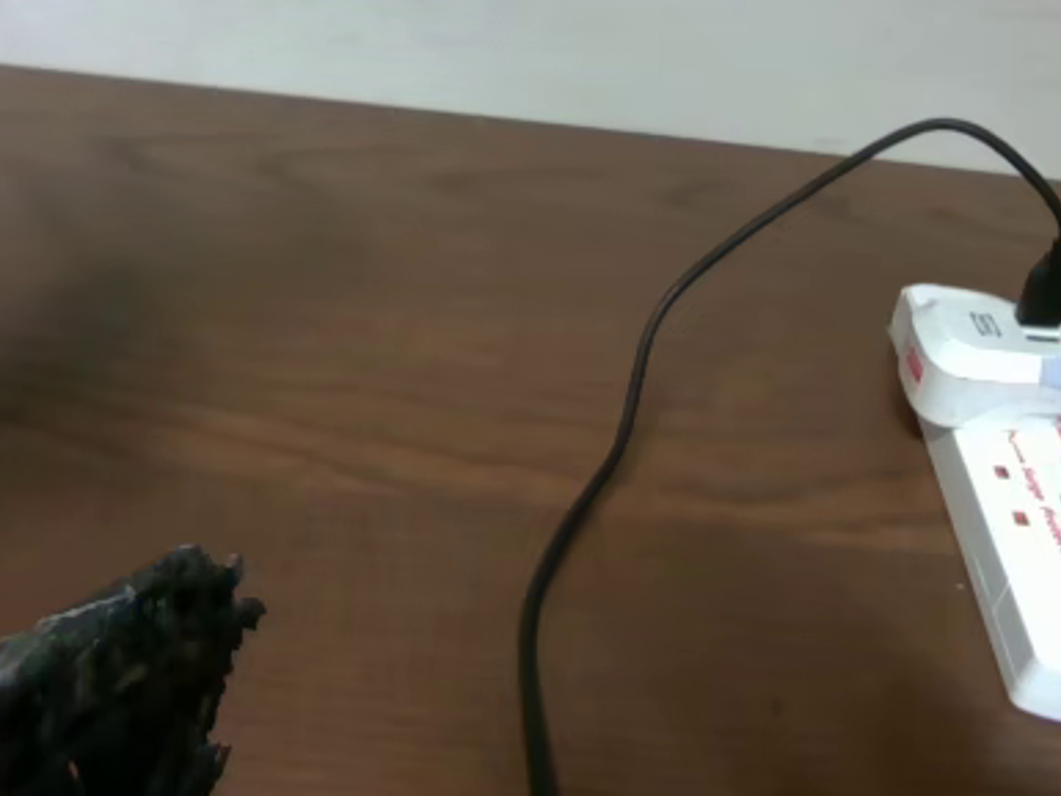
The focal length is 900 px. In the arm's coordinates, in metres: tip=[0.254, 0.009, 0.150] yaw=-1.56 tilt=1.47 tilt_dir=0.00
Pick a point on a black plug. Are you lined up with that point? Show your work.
Black plug: at (1048, 290)
Spot straight below the gripper: below the picture
Error right in the picture ≈ 0.173 m
Error up in the picture ≈ 0.258 m
Picture right, in the arm's axes = (cos(yaw), sin(yaw)) = (cos(-1.56), sin(-1.56)) = (0.011, -1.000)
Picture up, in the arm's axes = (-sin(yaw), cos(yaw)) = (1.000, 0.011)
Move = error right × picture right + error up × picture up = 0.173 × (0.011, -1.000) + 0.258 × (1.000, 0.011) = (0.260, -0.170) m
Target = tip + move = (0.254, 0.009) + (0.260, -0.170) = (0.514, -0.161) m
Distance to move = √(0.260² + (-0.170)²) = 0.311 m
Lined up (within 0.02 m)? 0.311 ≥ 0.02, so no
